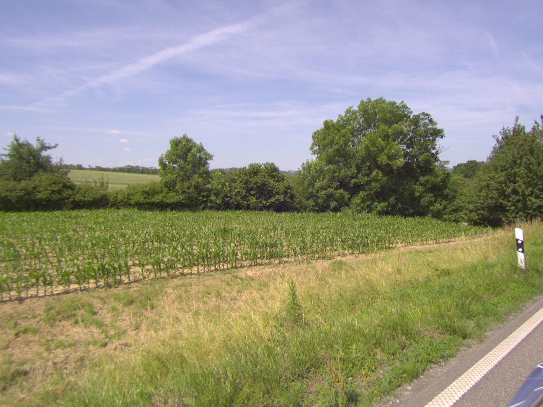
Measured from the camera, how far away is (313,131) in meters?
34.5

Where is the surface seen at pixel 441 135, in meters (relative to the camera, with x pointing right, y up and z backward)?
(18.17, 7.03, -35.59)

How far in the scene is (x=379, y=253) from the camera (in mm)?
13760

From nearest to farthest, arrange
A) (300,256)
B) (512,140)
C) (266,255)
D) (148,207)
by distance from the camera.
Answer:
(266,255)
(300,256)
(148,207)
(512,140)

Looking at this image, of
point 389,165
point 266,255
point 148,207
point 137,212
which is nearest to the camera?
point 266,255

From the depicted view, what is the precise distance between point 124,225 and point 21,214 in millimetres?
8513

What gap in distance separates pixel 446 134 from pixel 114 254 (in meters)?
35.6

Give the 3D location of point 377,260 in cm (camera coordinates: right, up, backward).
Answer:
(390, -203, -1237)

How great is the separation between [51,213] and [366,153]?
2521cm

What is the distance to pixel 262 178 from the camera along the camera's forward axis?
2795 cm

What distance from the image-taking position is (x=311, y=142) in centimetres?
3429

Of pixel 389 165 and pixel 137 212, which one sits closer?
pixel 137 212

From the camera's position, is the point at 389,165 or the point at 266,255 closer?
the point at 266,255

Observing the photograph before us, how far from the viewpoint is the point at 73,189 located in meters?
25.1

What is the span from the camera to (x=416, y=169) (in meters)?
34.1

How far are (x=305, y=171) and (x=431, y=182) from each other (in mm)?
12806

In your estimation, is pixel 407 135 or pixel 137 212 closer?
pixel 137 212

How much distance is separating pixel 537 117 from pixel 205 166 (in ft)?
99.4

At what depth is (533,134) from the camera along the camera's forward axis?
26250 mm

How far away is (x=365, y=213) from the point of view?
3028cm

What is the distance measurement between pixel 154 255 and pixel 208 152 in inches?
791

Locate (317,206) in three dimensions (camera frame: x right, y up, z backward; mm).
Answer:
(4319, -263, -31312)

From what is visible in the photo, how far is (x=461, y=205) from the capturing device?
101 feet
